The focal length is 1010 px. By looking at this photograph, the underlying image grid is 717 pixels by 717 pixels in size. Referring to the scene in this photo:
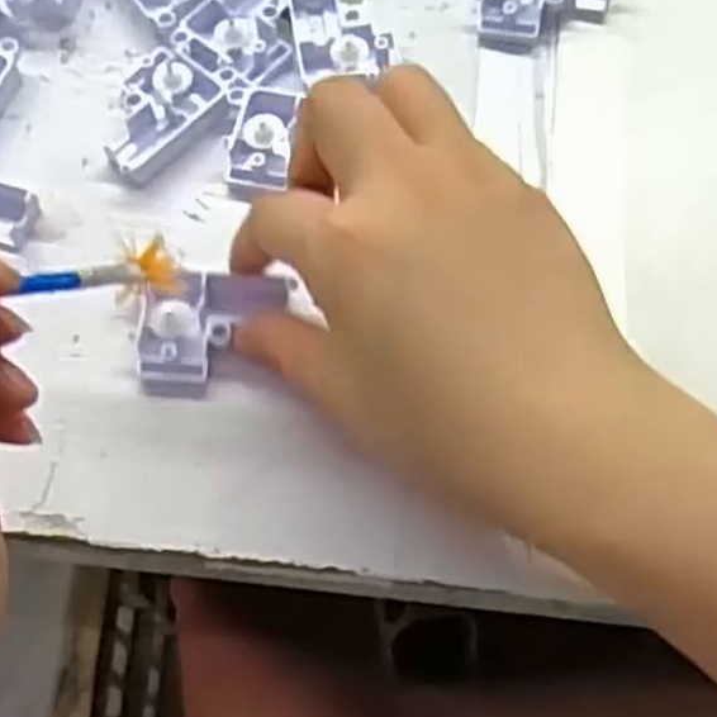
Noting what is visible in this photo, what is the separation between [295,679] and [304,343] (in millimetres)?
295

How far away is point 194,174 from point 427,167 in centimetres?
12.4

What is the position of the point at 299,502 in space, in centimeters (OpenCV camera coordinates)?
(-1.7, 4.3, 30.1)

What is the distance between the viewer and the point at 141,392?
0.320 meters

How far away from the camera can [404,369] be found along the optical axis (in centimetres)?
24.1

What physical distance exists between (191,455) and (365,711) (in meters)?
0.249

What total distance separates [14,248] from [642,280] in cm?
20.7

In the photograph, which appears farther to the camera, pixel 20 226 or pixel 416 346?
pixel 20 226

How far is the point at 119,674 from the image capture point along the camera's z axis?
730 mm

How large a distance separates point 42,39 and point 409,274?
213 mm

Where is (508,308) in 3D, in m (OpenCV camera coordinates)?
(0.035, -0.012, 0.239)

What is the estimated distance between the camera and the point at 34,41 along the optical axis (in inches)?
14.87

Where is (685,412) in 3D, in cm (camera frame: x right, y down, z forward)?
(7.8, 1.3, 23.9)

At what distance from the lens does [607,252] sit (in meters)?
0.332

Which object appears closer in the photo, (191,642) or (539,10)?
(539,10)

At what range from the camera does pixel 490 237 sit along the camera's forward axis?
24.9 centimetres

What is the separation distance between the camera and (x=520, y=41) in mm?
369

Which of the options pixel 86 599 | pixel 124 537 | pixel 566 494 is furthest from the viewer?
pixel 86 599

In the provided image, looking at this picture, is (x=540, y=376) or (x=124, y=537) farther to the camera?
(x=124, y=537)

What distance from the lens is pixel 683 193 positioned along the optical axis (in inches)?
13.45

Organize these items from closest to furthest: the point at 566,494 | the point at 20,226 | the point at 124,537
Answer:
1. the point at 566,494
2. the point at 124,537
3. the point at 20,226

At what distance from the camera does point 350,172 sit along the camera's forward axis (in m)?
0.264

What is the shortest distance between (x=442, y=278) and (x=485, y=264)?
0.040 feet
